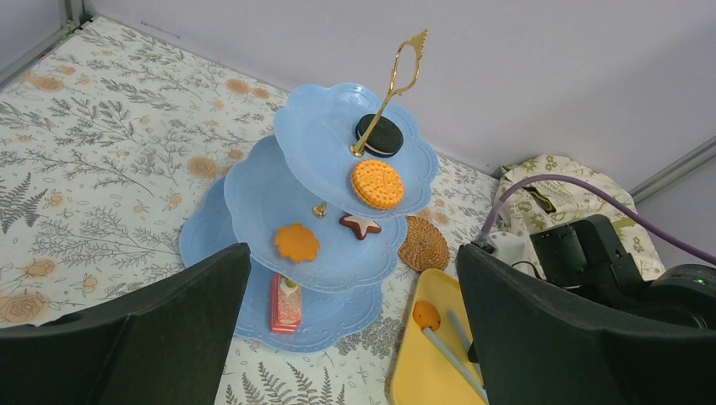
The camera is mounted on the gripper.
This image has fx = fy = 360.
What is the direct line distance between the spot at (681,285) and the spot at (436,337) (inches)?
approximately 10.9 inches
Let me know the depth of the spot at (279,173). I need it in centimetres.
approximately 39.7 centimetres
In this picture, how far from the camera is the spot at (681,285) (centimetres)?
approximately 27.6 centimetres
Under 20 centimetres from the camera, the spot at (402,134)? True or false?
false
